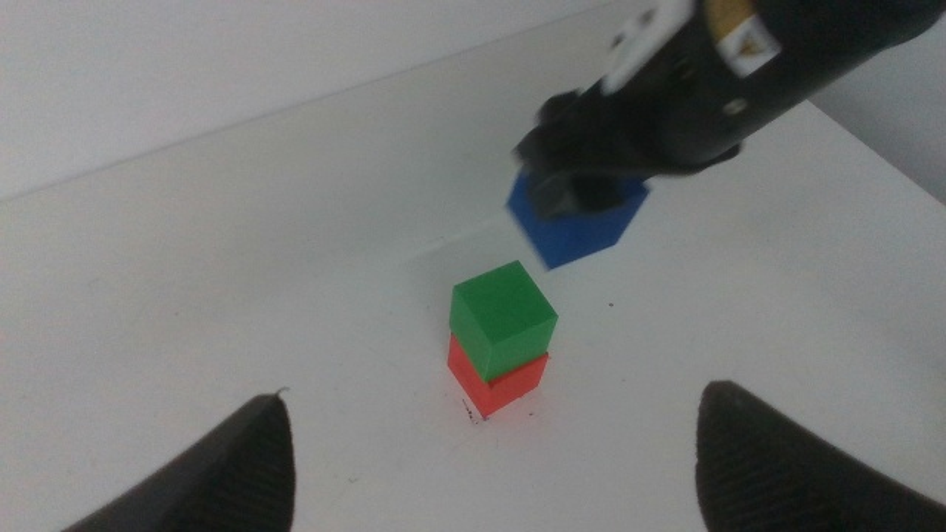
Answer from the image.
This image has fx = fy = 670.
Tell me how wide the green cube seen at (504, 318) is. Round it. 7 centimeters.
